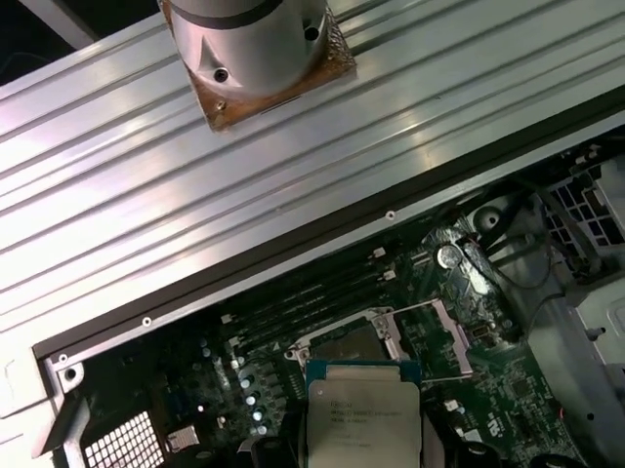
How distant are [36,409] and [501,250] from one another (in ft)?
1.179

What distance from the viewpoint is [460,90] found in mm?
382

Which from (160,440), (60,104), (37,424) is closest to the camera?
(37,424)

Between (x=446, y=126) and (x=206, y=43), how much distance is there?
0.765 feet

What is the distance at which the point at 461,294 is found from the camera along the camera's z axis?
33.3cm

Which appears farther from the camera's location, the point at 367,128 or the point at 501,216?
the point at 367,128

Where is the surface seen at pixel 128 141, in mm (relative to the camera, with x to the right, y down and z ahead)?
(-191, -100, 401)

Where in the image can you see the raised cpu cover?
(435,335)

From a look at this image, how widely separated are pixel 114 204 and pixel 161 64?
0.509 feet

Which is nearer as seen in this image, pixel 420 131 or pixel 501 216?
pixel 501 216

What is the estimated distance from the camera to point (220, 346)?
34.4 cm

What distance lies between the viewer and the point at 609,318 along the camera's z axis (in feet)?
0.804

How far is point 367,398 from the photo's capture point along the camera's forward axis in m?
0.149

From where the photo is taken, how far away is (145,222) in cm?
39.1

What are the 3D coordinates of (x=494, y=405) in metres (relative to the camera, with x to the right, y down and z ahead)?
(0.151, 0.139, 0.320)

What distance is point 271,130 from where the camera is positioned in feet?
1.282

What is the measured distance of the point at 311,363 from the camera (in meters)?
0.157

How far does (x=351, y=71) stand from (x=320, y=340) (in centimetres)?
26.4
